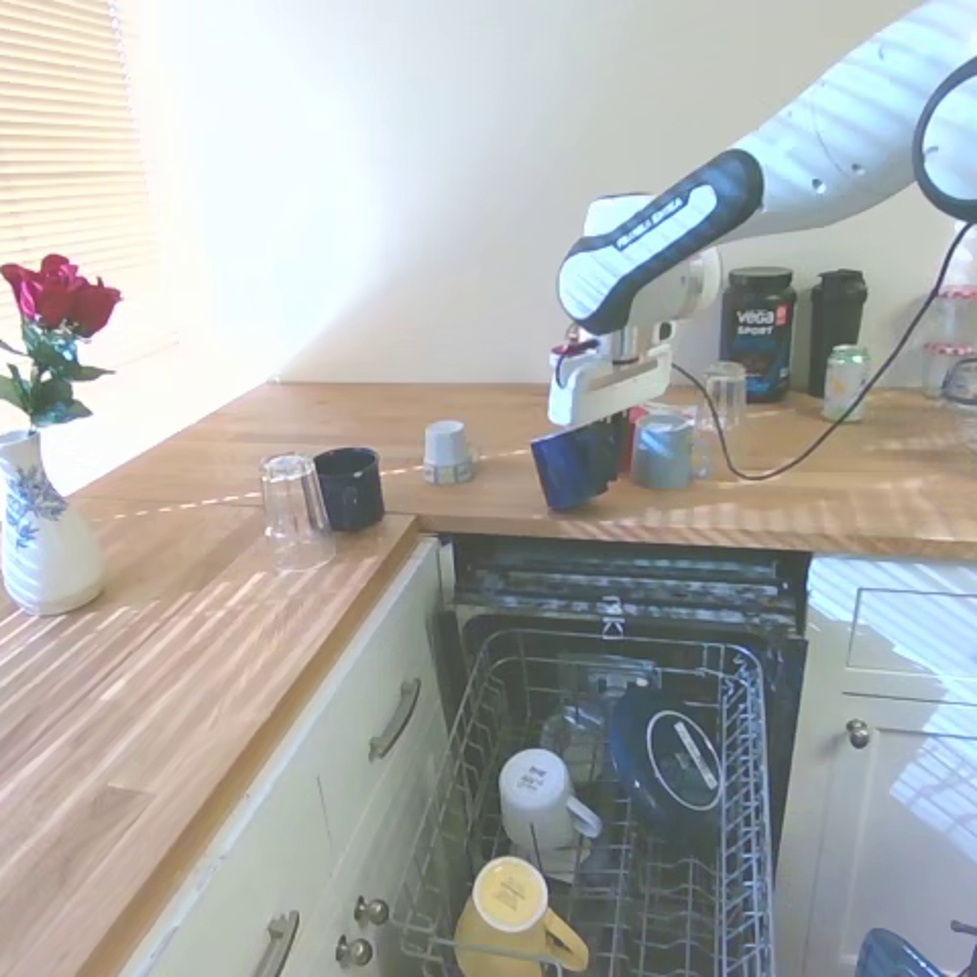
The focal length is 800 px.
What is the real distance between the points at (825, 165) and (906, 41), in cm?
9.3
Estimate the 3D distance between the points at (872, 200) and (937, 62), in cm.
11.6
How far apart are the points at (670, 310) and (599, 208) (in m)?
0.15
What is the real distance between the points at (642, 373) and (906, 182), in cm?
41.8
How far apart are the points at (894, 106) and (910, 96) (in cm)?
1.2
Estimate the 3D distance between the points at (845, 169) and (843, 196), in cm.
2.6
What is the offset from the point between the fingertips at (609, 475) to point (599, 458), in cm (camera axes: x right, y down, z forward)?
-1.6, -2.1, -1.7
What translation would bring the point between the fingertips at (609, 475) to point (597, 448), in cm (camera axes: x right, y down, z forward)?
-2.0, -3.3, -2.4
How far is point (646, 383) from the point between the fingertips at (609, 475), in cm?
12.7
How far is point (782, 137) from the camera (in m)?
0.63
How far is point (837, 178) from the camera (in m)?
0.62
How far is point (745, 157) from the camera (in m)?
0.65
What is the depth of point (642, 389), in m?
1.01
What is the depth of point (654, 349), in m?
0.98
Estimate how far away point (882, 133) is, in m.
0.57
